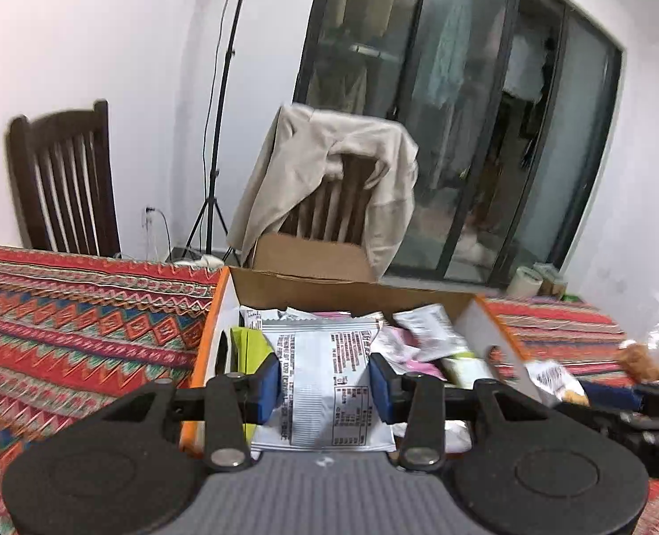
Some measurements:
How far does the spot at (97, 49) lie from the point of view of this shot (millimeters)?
Maybe 587 mm.
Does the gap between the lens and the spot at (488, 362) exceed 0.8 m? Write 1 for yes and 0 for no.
0
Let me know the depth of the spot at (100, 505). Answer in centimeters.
Depth: 3.6 cm.
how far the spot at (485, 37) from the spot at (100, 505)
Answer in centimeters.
Around 237.6 cm.
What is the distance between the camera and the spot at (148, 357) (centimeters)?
29.8 cm.
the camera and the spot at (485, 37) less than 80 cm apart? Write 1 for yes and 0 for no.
0
